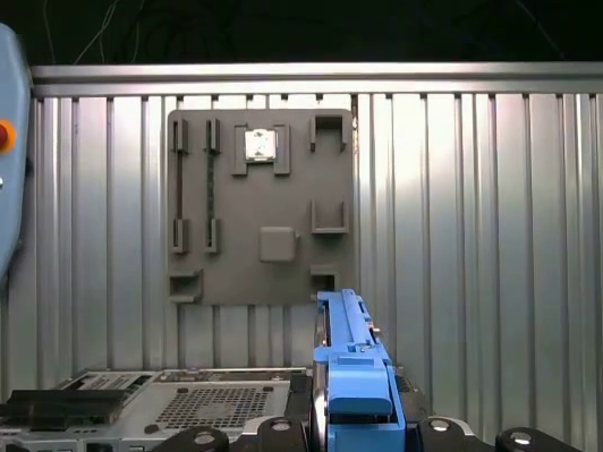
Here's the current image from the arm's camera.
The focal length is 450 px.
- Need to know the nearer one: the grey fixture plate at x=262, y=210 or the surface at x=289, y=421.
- The surface at x=289, y=421.
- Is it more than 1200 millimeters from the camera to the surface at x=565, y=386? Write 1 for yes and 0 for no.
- 0
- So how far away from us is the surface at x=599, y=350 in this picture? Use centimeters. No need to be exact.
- 50 centimeters.
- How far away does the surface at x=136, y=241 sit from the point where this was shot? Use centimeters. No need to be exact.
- 52 centimeters.
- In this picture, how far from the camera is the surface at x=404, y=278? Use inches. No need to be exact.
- 20 inches.
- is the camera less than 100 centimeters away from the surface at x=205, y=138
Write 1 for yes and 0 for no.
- 1
